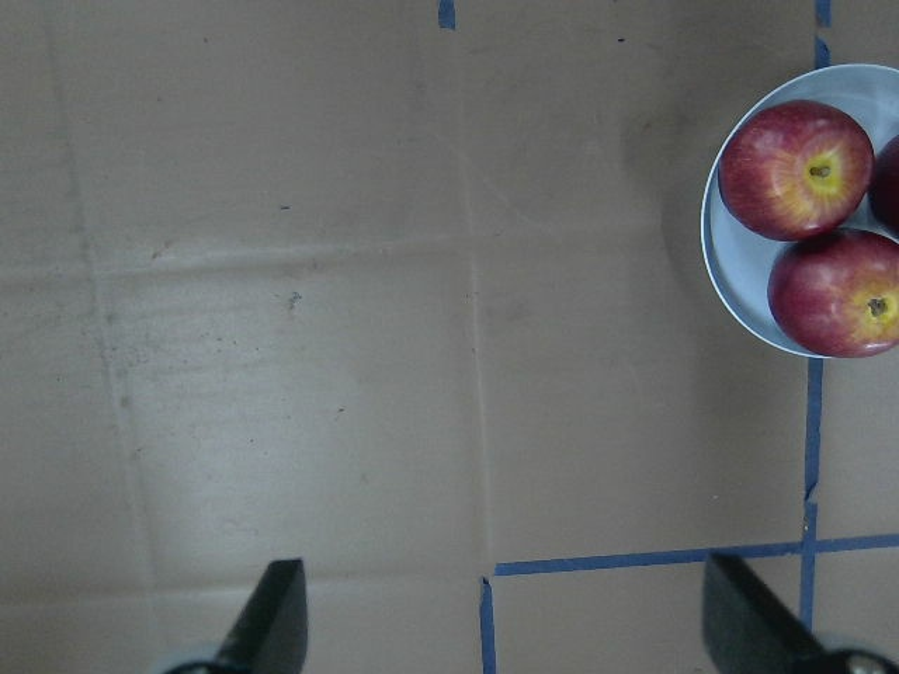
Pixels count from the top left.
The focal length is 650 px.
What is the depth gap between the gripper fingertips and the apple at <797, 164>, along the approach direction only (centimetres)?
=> 20.8 cm
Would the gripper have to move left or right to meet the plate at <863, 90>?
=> Right
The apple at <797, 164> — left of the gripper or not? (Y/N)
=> N
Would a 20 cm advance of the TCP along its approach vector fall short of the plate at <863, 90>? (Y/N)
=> Y
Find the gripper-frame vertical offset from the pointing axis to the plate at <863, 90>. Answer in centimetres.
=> Up: 18.6 cm
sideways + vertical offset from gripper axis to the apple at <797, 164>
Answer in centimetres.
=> Right: 17.3 cm, then up: 13.1 cm
